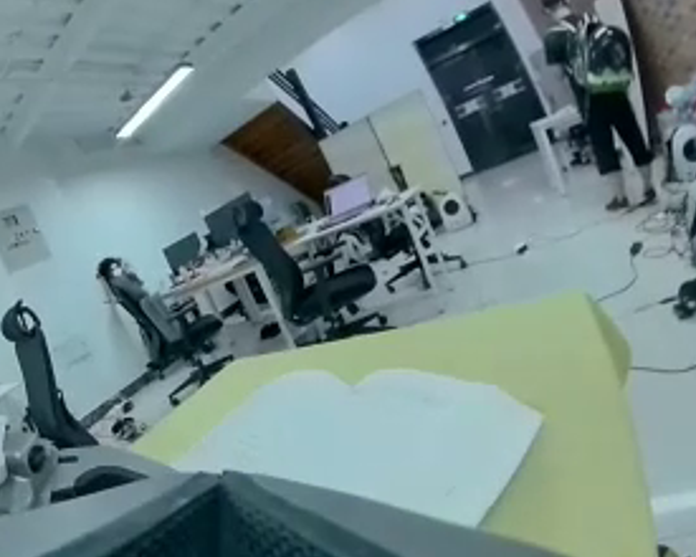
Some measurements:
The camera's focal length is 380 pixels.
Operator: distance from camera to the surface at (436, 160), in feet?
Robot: 18.7 ft
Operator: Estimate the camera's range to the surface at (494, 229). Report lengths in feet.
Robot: 12.5 ft
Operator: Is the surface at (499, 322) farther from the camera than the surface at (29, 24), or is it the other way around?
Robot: the surface at (29, 24)
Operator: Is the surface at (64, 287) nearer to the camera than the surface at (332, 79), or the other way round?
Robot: the surface at (64, 287)
